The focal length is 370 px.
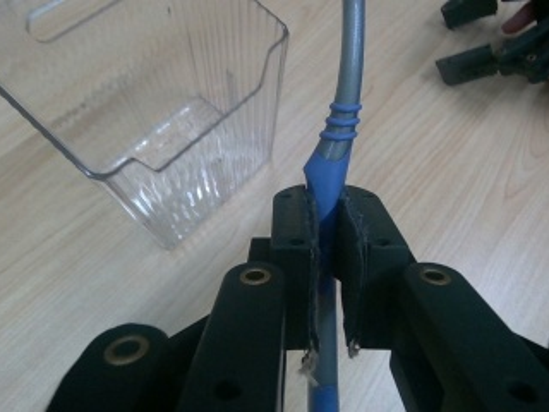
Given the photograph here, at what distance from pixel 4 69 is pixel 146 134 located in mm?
101

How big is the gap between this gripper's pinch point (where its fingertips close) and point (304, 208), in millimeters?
20

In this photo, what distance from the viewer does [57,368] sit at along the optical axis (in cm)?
20.9

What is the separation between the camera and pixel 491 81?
30.3 cm

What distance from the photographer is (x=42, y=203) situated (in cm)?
24.9

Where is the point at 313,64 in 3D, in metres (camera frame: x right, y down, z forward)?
(0.032, -0.116, 0.304)

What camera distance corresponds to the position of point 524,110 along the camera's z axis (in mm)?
291

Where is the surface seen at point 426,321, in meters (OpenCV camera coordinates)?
(0.025, 0.019, 0.061)

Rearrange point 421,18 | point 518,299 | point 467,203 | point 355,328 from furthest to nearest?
1. point 421,18
2. point 467,203
3. point 518,299
4. point 355,328

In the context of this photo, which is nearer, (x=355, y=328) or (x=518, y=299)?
(x=355, y=328)

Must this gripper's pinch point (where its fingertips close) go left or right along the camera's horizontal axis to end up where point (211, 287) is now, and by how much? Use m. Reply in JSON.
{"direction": "left", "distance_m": 0.052}

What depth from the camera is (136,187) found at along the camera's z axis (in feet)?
0.519

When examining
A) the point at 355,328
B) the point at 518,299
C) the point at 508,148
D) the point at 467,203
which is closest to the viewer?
the point at 355,328

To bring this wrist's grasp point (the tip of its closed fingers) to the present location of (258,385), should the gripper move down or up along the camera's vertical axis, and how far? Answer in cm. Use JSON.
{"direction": "down", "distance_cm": 1.6}

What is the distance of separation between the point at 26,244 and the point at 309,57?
0.806ft

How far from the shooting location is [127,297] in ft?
0.738

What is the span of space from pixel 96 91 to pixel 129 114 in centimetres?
3.0

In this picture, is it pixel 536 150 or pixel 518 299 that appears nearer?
pixel 518 299

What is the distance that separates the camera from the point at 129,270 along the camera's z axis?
0.232 m

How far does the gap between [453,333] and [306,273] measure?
32mm

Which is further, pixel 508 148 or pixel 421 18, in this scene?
pixel 421 18

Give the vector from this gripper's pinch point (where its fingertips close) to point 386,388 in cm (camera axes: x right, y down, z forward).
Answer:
(4.9, 9.5, 9.3)

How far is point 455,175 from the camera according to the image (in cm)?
26.5

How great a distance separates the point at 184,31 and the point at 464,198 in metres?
0.218

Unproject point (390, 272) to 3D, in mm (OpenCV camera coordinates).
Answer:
(25, 14, 78)

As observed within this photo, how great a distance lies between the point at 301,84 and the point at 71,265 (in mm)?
207

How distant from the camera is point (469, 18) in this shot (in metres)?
0.311
